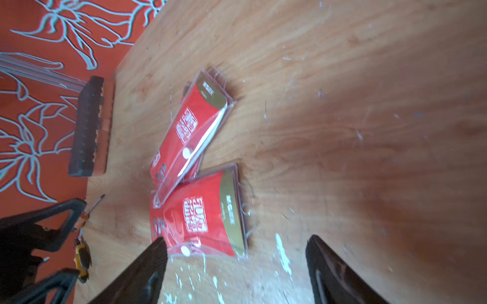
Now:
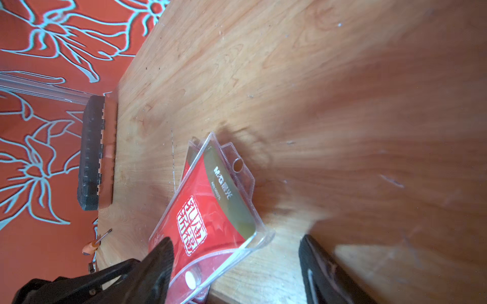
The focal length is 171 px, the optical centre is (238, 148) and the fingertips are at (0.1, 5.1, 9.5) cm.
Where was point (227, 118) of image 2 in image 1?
[211, 60]
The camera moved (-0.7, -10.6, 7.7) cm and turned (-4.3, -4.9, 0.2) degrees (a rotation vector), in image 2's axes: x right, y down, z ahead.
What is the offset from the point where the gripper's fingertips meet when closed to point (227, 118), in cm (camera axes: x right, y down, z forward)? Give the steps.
In image 1: (211, 60)
Lens distortion: small, but non-square pixels can throw off triangulation
Depth by eye ≈ 15.3 cm
Right of the camera ≈ -0.9 cm
Down from the camera ≈ -2.5 cm
Offset = (right, down, depth) − fingertips = (-0.9, -2.5, 15.3) − (0.1, 5.1, 9.5) = (-1.0, -7.6, 5.8) cm
Would closing now pinch that exact spot? no
